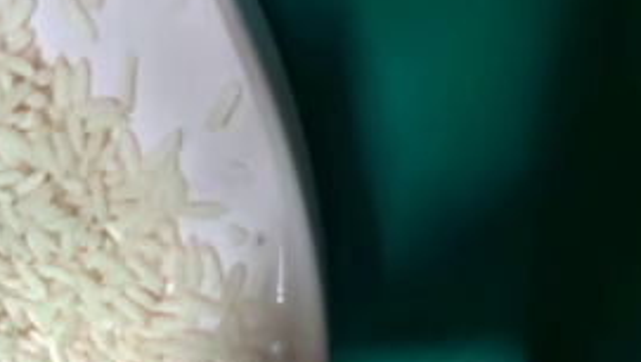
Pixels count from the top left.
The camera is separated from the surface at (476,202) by 89 mm.
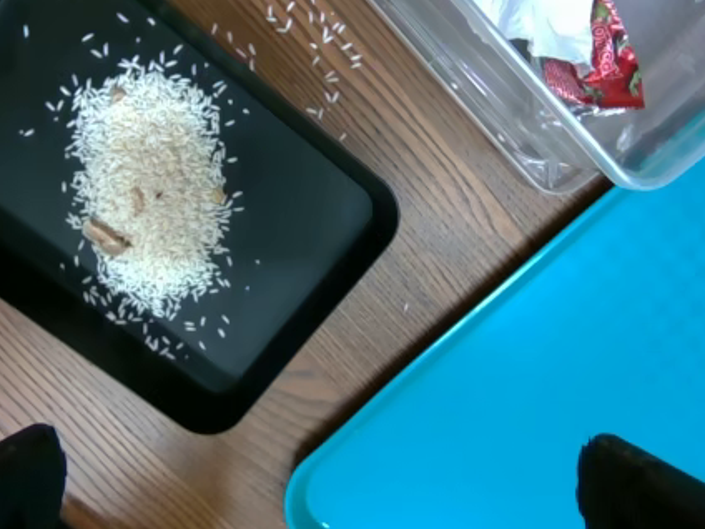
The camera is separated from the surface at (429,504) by 381 mm.
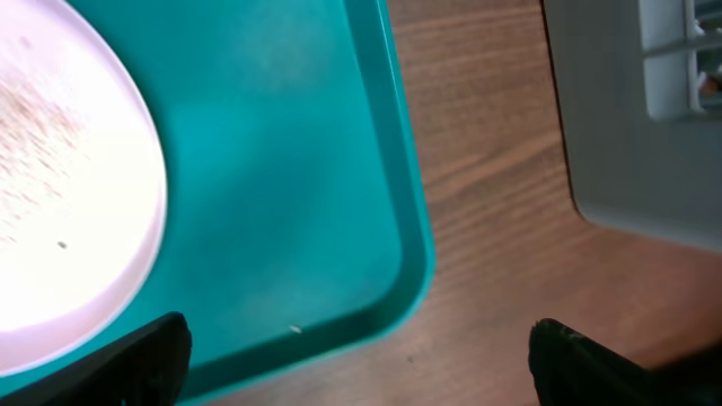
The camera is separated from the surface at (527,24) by 205 mm.
